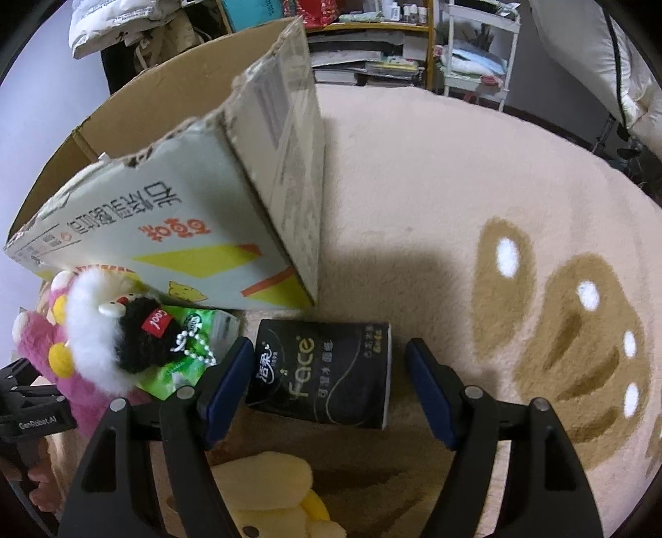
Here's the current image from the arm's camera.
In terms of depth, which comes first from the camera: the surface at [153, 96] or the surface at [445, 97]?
surface at [153, 96]

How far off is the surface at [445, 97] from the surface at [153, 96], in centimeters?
30.3

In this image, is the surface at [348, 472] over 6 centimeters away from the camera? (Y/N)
Y

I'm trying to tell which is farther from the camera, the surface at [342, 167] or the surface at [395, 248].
surface at [342, 167]

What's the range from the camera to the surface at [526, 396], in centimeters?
9.6

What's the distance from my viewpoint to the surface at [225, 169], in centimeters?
4.6

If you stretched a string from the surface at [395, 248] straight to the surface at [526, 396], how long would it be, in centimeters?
11.8

